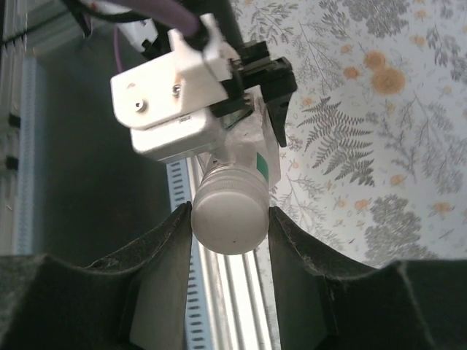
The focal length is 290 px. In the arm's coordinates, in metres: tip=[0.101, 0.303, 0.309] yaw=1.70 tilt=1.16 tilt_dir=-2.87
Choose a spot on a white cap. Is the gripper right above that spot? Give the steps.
White cap: pixel (228, 211)
Going straight down, the gripper lands at: (231, 210)
Offset right in the image ≈ 0.002 m
Offset up in the image ≈ -0.002 m
Image right, in the arm's axes = (cos(yaw), sin(yaw)) = (cos(1.70), sin(1.70)) = (-0.129, 0.992)
Image up, in the arm's axes = (-sin(yaw), cos(yaw)) = (-0.992, -0.129)
Move = offset right * image right + offset up * image up = 0.002 * (-0.129, 0.992) + (-0.002) * (-0.992, -0.129) = (0.002, 0.002) m
Target = tip + move = (0.101, 0.303) + (0.002, 0.002) = (0.103, 0.305) m
Length of the move = sqrt(0.002^2 + 0.002^2) = 0.003 m
Lined up (within 0.02 m)? 0.003 < 0.02, so yes
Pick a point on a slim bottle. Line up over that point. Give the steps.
Slim bottle: pixel (257, 154)
Going straight down, the gripper lands at: (231, 210)
Offset right in the image ≈ 0.007 m
Offset up in the image ≈ 0.039 m
Image right, in the arm's axes = (cos(yaw), sin(yaw)) = (cos(1.70), sin(1.70)) = (-0.129, 0.992)
Image up, in the arm's axes = (-sin(yaw), cos(yaw)) = (-0.992, -0.129)
Move = offset right * image right + offset up * image up = 0.007 * (-0.129, 0.992) + 0.039 * (-0.992, -0.129) = (-0.040, 0.002) m
Target = tip + move = (0.101, 0.303) + (-0.040, 0.002) = (0.061, 0.305) m
Length of the move = sqrt((-0.040)^2 + 0.002^2) = 0.040 m
Already lined up (within 0.02 m)? 0.040 >= 0.02, so no
